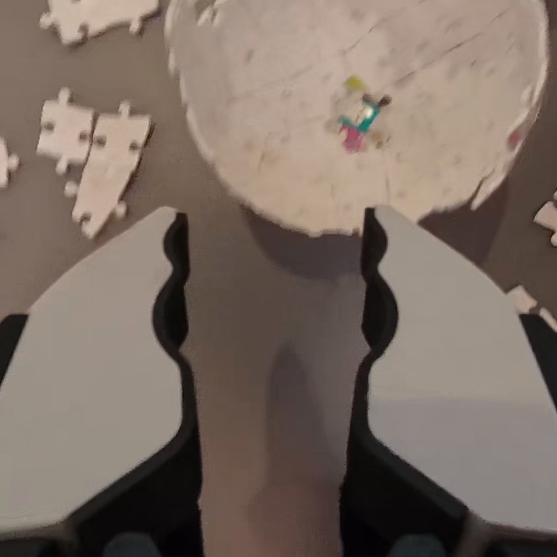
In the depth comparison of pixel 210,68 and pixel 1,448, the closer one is pixel 1,448.
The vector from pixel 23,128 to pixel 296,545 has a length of 25.7 centimeters.
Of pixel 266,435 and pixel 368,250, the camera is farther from pixel 266,435.
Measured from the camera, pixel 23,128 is 28.6 centimeters away.
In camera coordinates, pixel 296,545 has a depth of 28.2 centimeters.
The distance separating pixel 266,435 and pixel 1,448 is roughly 22.0 centimeters.
